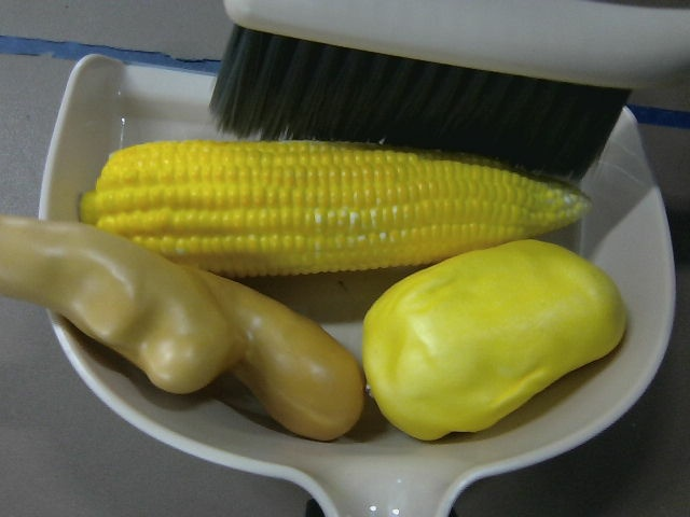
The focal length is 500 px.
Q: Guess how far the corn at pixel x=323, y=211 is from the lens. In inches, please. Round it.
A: 7 inches.
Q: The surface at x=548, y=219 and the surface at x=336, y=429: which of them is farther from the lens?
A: The surface at x=548, y=219.
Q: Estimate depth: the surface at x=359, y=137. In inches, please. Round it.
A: 7 inches.
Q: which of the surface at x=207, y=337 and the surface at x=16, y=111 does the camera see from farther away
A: The surface at x=16, y=111.
